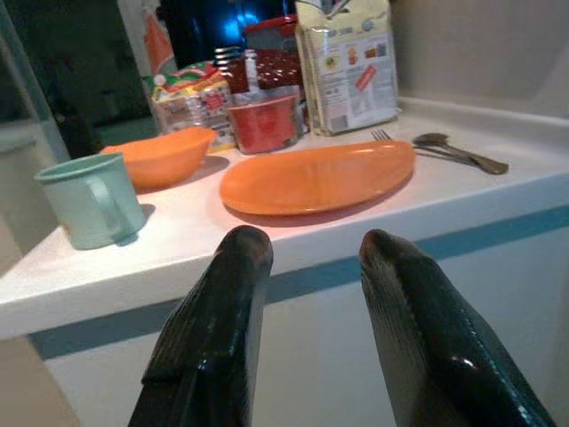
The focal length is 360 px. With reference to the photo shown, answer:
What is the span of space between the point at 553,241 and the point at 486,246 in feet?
0.254

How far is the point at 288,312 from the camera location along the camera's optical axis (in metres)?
0.359

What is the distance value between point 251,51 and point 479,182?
482mm

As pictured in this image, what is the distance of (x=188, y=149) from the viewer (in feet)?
1.616

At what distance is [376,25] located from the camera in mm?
584

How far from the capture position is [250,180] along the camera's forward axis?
1.507ft

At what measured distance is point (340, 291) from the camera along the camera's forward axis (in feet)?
1.180

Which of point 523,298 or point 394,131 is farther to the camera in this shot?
point 394,131

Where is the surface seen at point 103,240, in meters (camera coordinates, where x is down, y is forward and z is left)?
(0.026, 0.357, 0.181)

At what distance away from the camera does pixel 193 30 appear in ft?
2.583

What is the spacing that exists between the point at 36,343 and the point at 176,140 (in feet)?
1.294

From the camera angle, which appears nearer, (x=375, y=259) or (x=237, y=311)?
(x=237, y=311)

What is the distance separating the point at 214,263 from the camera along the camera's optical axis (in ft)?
0.262

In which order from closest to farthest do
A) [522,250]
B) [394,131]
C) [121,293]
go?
1. [121,293]
2. [522,250]
3. [394,131]

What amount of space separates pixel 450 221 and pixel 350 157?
0.176 metres

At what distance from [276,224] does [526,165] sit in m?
0.261

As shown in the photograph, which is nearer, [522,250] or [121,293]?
[121,293]

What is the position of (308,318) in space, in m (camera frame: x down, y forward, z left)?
(0.105, 0.365, -0.021)

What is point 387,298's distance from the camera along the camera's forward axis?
3.15 inches

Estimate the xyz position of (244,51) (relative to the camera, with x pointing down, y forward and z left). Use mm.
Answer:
(-305, 677, 79)

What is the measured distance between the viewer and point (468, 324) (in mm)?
61

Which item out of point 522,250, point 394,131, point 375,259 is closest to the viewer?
point 375,259

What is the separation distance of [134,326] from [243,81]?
1.611 ft
